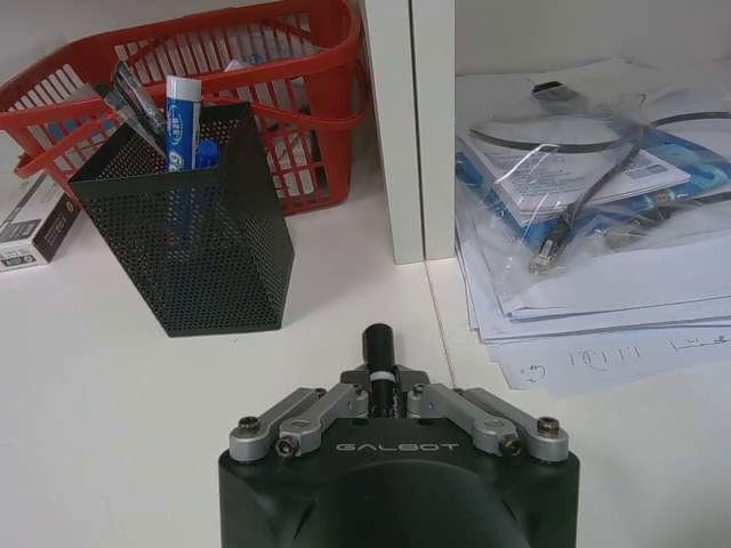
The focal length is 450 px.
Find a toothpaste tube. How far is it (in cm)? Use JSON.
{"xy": [181, 102], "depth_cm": 22.1}
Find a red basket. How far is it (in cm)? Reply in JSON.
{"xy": [290, 69], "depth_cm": 25.7}
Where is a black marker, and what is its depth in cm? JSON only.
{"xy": [378, 349], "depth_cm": 21.2}
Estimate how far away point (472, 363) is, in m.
0.229
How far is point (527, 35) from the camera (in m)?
0.423
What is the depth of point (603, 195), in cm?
25.8
